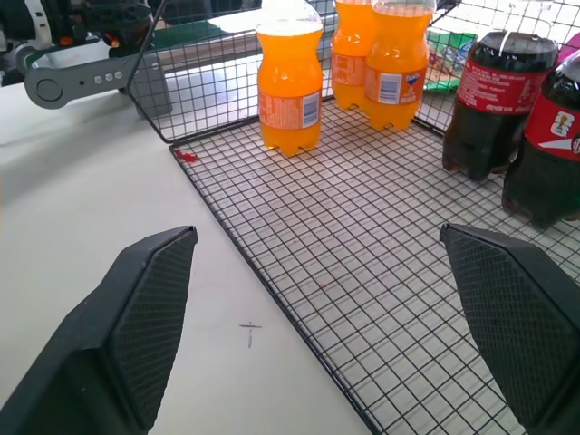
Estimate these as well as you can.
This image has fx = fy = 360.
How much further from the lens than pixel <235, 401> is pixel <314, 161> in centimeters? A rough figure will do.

around 17 centimeters

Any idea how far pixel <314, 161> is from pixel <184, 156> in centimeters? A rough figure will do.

around 14 centimeters

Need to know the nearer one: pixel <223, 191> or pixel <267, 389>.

pixel <267, 389>

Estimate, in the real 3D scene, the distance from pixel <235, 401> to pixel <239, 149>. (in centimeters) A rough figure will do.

around 27 centimeters

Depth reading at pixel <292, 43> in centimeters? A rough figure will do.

around 30 centimeters

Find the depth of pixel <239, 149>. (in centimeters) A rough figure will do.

around 40 centimeters

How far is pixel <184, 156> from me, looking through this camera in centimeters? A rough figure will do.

around 39 centimeters

